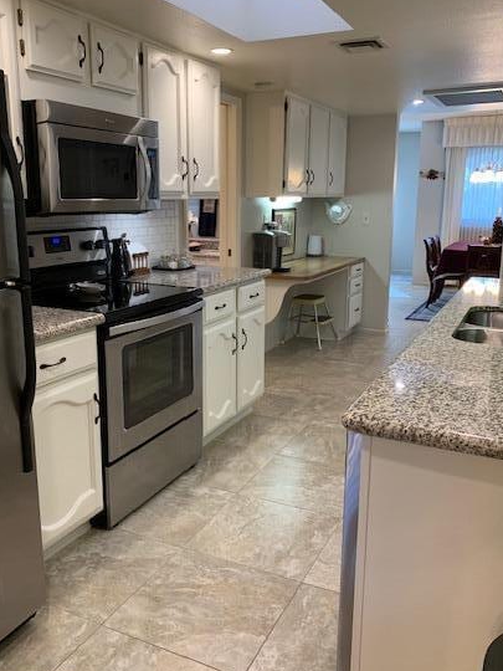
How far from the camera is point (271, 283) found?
15.5ft

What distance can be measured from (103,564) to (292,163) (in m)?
3.48

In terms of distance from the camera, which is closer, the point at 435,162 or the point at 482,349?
the point at 482,349

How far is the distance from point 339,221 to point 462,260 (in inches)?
86.2

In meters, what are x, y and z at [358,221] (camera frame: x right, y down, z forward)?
(1.10, -1.17, 6.08)

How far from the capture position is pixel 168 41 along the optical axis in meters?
3.01

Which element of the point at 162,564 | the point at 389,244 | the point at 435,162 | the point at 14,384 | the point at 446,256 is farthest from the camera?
the point at 435,162

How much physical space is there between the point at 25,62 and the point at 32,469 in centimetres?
155

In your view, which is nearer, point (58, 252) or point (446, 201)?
point (58, 252)

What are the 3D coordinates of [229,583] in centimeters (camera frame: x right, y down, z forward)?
(-8, 91, 217)

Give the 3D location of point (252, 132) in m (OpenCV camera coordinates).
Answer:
(0.01, -1.60, 4.63)

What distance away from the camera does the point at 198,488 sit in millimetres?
2868

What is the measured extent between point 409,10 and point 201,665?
2648 millimetres

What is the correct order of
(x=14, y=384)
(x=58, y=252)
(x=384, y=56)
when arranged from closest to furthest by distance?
(x=14, y=384), (x=58, y=252), (x=384, y=56)

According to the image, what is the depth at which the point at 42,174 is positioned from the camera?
7.53ft

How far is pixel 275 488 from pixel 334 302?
10.6ft

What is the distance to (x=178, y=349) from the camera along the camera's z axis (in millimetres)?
2803

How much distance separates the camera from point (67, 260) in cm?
280

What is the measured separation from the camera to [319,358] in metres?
5.18

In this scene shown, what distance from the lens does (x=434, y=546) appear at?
4.01 feet

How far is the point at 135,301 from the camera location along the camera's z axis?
251 centimetres

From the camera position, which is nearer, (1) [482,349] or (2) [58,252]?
(1) [482,349]

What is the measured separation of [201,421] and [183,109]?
5.63ft
